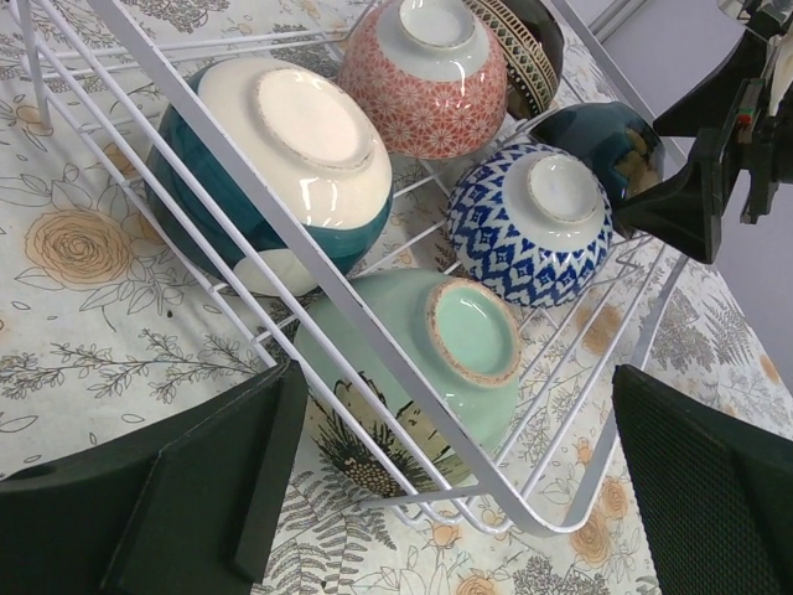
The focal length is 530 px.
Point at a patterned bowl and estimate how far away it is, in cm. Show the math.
Pixel: (530, 216)
Endpoints: (465, 176), (598, 269)
Span in the image = sqrt((598 - 465)**2 + (269 - 176)**2) = 162 px
True span ~ 10.4 cm
Distance from the camera = focal length * true span / span in the image = 530 * 10.4 / 162 = 34.0 cm
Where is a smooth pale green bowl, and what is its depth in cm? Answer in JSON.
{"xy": [442, 315], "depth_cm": 22.7}
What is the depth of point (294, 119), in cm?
22.4
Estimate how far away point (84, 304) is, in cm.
22.3
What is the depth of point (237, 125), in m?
0.21
